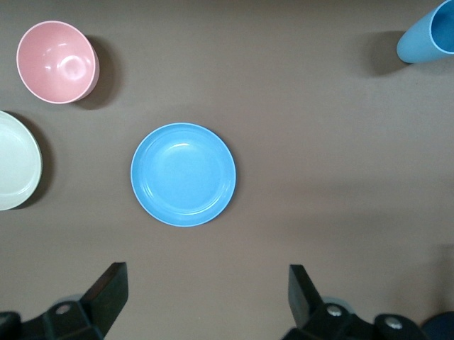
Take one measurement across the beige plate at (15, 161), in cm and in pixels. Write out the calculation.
Real size ≈ 15.9 cm
Edges: (21, 122), (21, 204)
Size in the image = 204 − 122 = 82 px
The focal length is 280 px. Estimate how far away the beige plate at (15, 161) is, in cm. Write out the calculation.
Distance from the camera = focal length × real size / size in the image = 280 × 15.9 / 82 = 54.3 cm
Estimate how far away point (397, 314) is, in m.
0.566
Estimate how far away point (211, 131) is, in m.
0.525
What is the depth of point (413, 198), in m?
0.533
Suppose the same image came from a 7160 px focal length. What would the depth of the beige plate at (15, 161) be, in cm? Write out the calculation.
Distance from the camera = focal length × real size / size in the image = 7160 × 15.9 / 82 = 1388.3 cm
